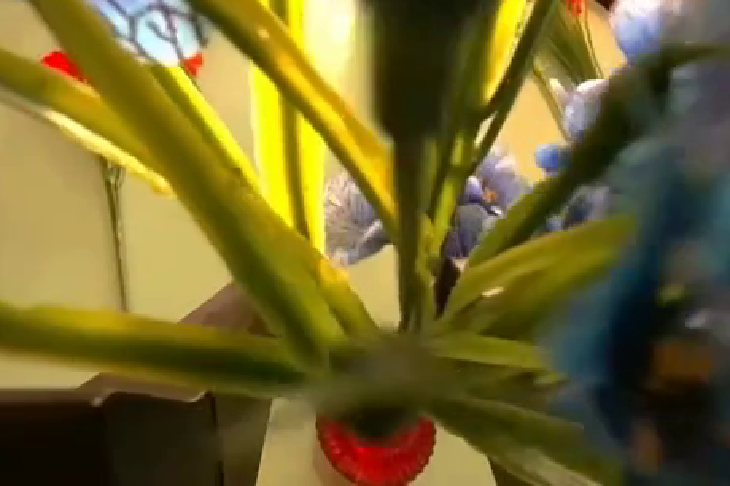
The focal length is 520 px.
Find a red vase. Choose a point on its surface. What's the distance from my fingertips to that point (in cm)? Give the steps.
Where the fingertips would meet: at (376, 283), depth ≈ 10.9 cm
Red vase: at (387, 462), depth ≈ 23.3 cm
Ahead = object depth - fingertip depth = 23.3 - 10.9 = 12.4 cm
Right of the fingertips ≈ 1.7 cm
Down from the fingertips ≈ 10.3 cm
Straight-line distance = √(ahead² + right² + down²) = √(12.4² + 1.7² + 10.3²) = 16.2 cm
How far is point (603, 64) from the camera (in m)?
0.545
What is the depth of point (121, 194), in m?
0.432
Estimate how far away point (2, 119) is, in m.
0.476
